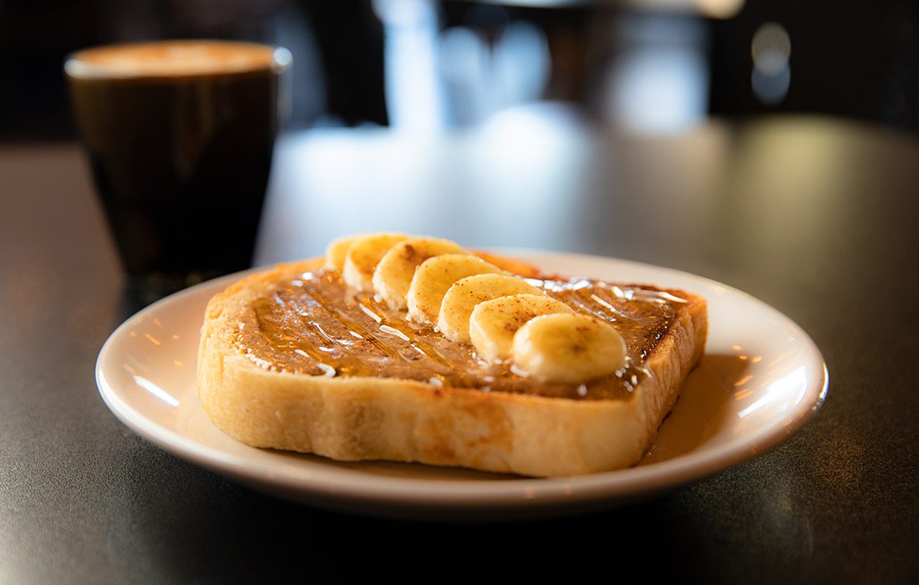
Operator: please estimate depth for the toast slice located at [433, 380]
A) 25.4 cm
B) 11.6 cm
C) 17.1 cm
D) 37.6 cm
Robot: D)
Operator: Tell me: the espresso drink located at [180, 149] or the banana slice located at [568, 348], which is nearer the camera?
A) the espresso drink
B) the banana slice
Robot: B)
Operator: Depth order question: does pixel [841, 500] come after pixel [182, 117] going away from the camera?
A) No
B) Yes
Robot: A)
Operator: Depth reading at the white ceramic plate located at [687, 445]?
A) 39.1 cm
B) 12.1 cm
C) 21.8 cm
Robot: A)
